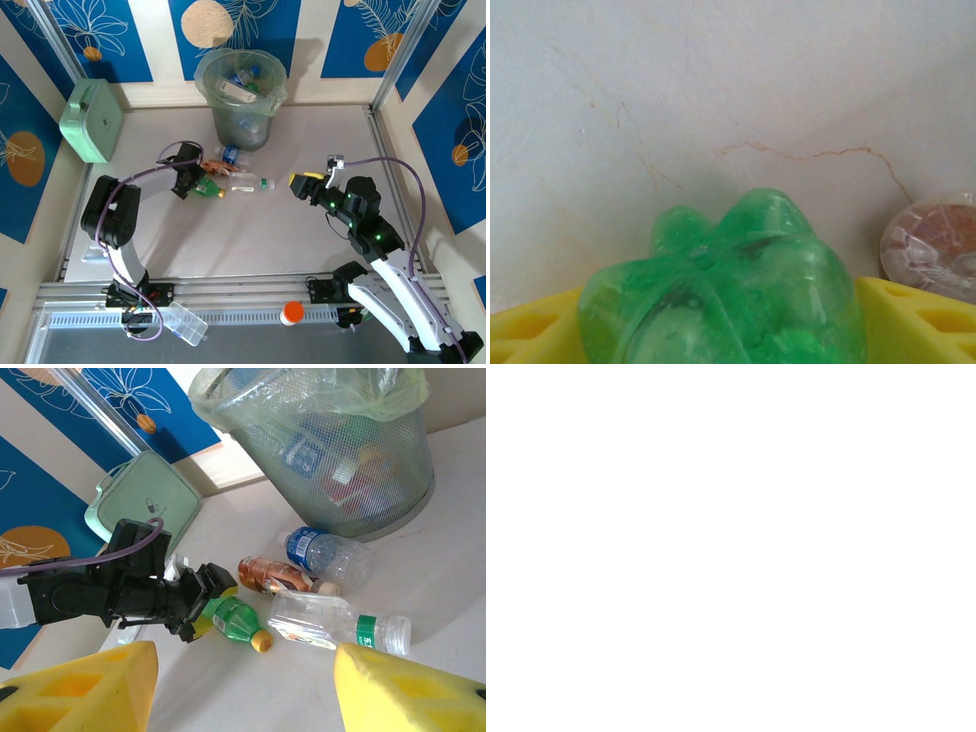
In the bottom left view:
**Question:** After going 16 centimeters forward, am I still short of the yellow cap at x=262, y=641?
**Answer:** yes

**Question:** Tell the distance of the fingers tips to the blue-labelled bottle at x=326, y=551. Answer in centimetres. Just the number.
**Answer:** 34.4

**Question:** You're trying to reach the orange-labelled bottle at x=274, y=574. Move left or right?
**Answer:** right

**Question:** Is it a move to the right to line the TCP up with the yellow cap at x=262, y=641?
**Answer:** yes

